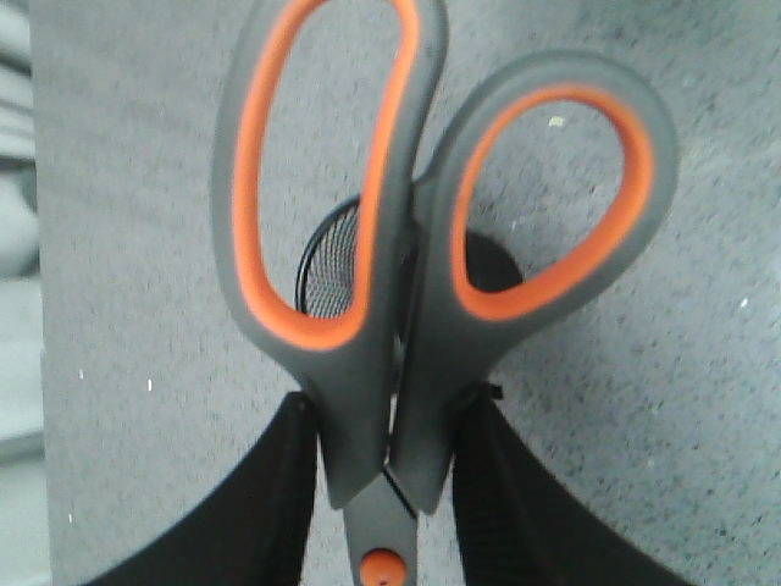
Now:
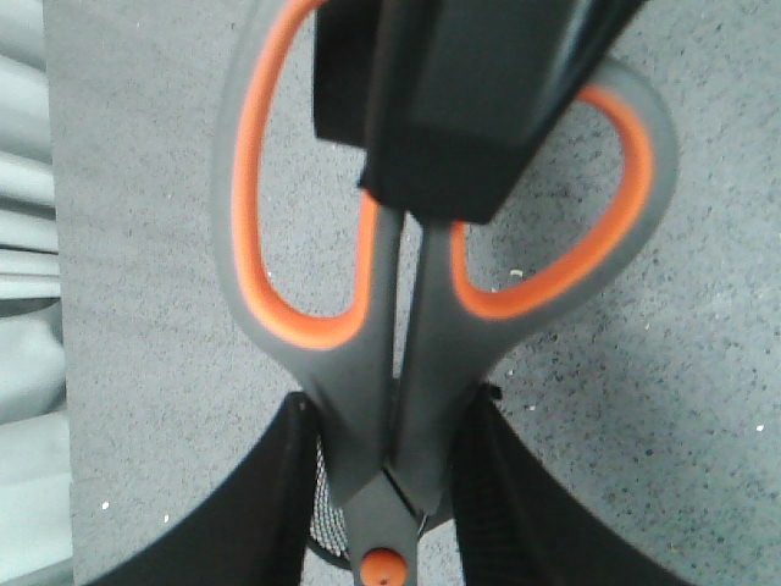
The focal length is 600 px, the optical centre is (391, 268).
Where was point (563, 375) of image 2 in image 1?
hidden
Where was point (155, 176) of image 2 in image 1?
[147, 22]
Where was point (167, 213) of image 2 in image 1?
[160, 62]
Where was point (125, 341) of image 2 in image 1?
[108, 202]
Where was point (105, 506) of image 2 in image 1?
[82, 374]
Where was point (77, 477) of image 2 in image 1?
[51, 346]
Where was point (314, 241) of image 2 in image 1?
[330, 91]
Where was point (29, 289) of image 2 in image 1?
[0, 145]
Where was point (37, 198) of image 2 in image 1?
[9, 46]
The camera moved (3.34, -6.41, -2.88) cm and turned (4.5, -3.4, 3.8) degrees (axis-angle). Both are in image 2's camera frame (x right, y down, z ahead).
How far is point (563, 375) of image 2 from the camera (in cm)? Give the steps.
In image 1: hidden, so can't triangulate
Depth by eye ≈ 33.5 cm
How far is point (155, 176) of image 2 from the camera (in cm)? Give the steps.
In image 1: (147, 22)
Lens distortion: small
With the camera's turn undone = (147, 22) rotated by (-4.5, 3.4, -3.8) degrees = (180, 95)
Shift in y = 95 - 176 = -81 px
Pixels from centre = 95 - 268 = -173 px
Depth = (focal length · move down - pixels from centre · move ahead) / shift = (600 · (-6.41) - (-173) · (-2.88)) / (-81) = (-3846 - 498.24) / (-81) = -4344.24 / (-81) = 53.6 cm
